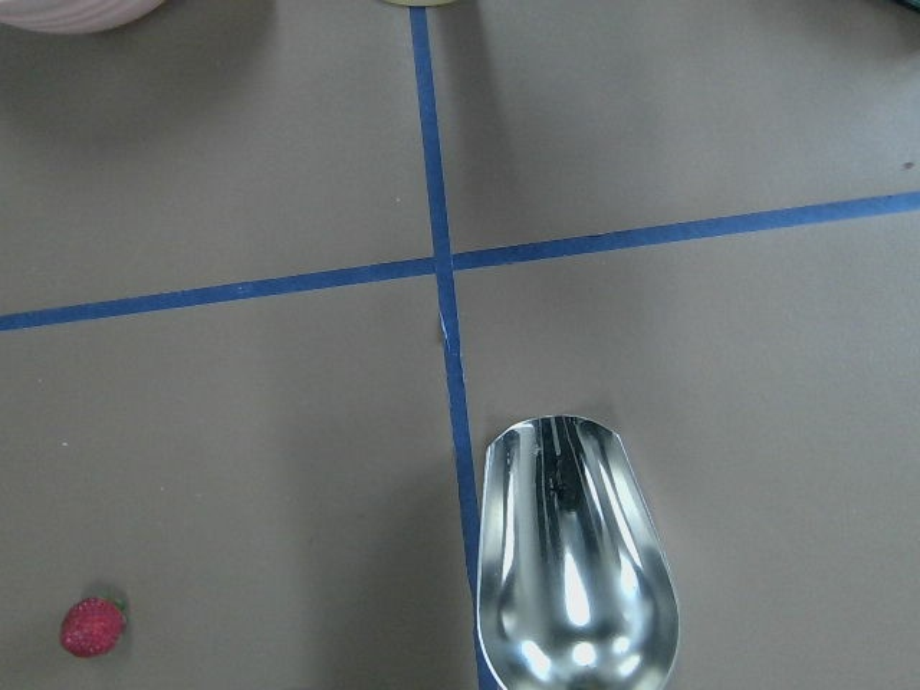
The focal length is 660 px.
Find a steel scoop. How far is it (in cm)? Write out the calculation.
Position in the image: (577, 574)
Edge pixels: (479, 552), (663, 552)
Size in pixels = 663 - 479 = 184 px
True size ≈ 9.5 cm
Depth = focal length * true size / size in pixels = 660 * 9.5 / 184 = 34.1 cm
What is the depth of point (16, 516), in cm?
40.3
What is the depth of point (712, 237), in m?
0.372
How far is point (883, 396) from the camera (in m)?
0.355
